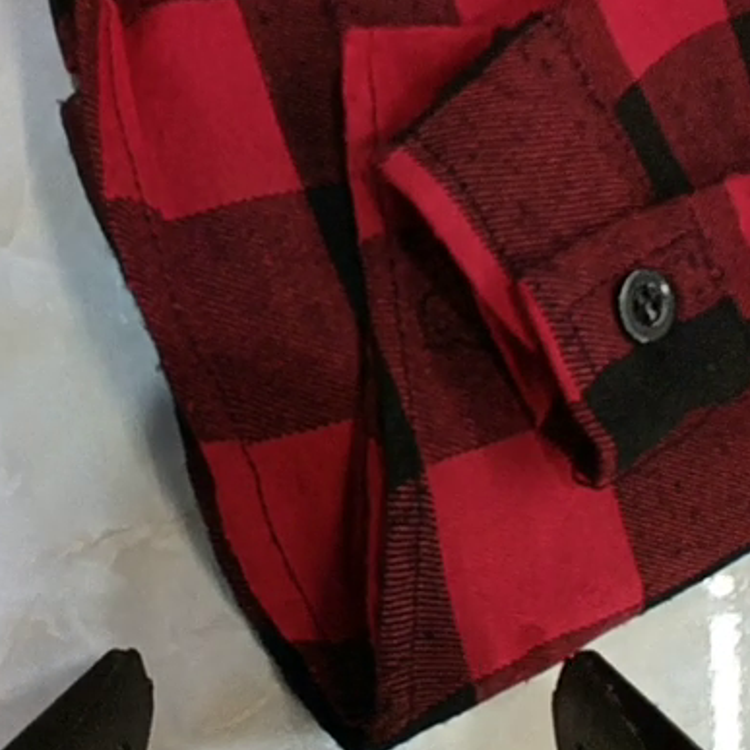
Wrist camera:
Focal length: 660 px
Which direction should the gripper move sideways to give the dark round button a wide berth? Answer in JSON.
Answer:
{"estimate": "left"}
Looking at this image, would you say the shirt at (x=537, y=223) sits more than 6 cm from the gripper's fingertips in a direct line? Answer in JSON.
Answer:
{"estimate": true}
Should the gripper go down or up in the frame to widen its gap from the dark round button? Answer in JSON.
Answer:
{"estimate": "down"}
